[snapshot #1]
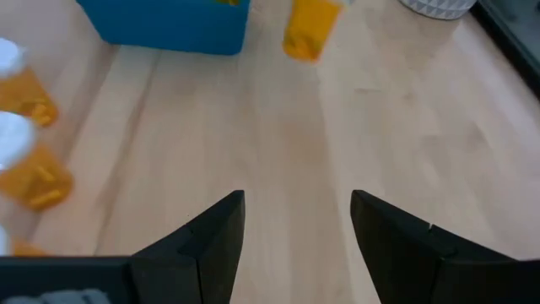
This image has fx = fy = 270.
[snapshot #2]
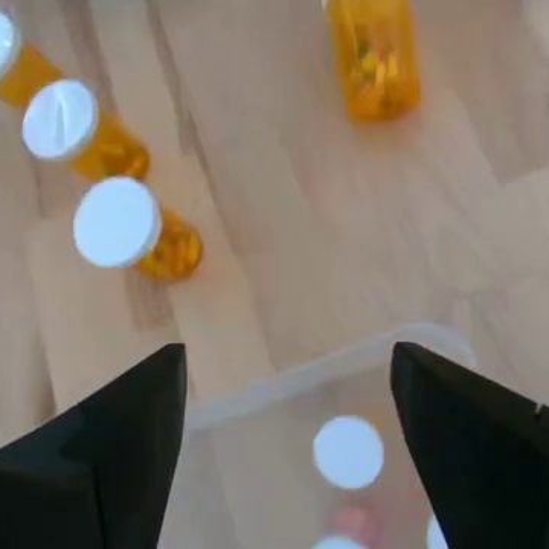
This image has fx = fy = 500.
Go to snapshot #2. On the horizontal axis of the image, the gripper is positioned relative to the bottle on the left.
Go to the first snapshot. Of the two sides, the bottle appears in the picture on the left.
